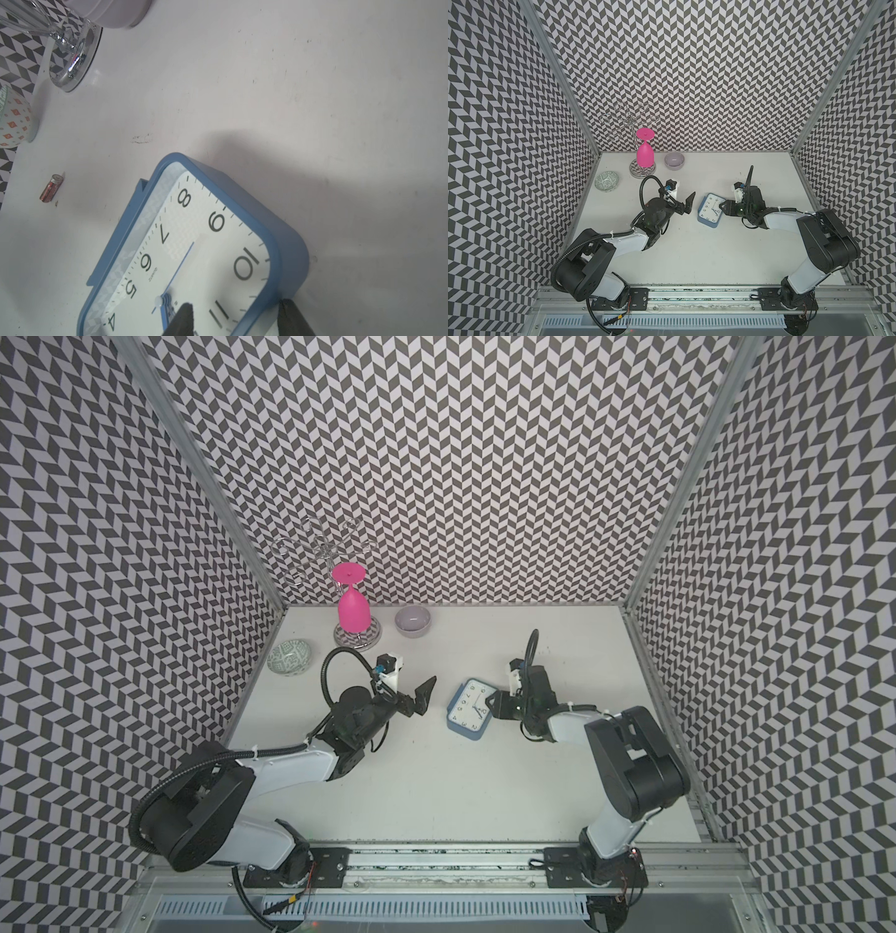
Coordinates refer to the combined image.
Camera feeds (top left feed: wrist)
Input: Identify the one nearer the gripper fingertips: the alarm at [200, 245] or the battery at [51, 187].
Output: alarm
